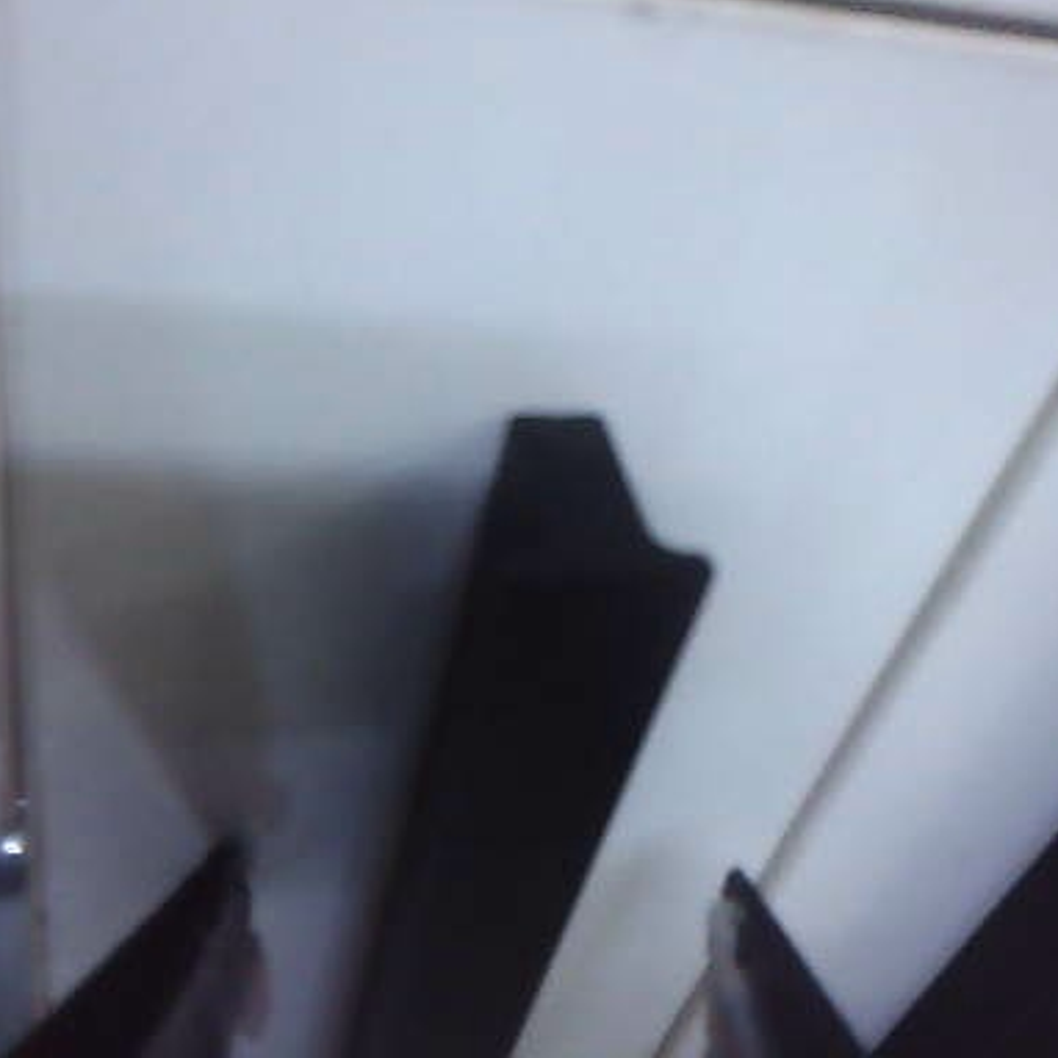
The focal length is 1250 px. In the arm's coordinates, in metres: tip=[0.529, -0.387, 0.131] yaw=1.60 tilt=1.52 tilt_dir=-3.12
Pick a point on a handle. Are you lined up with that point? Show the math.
Handle: pixel (535, 727)
Spot straight below the gripper: (462, 900)
Offset right in the picture ≈ 0.002 m
Offset up in the picture ≈ -0.004 m
Picture right, in the arm's axes = (cos(yaw), sin(yaw)) = (cos(1.60), sin(1.60)) = (-0.029, 1.000)
Picture up, in the arm's axes = (-sin(yaw), cos(yaw)) = (-1.000, -0.029)
Move = offset right × picture right + offset up × picture up = 0.002 × (-0.029, 1.000) + (-0.004) × (-1.000, -0.029) = (0.004, 0.002) m
Goal = tip + move = (0.529, -0.387) + (0.004, 0.002) = (0.533, -0.385) m
Distance to move = √(0.004² + 0.002²) = 0.004 m
Lined up (within 0.02 m)? 0.004 < 0.02, so yes
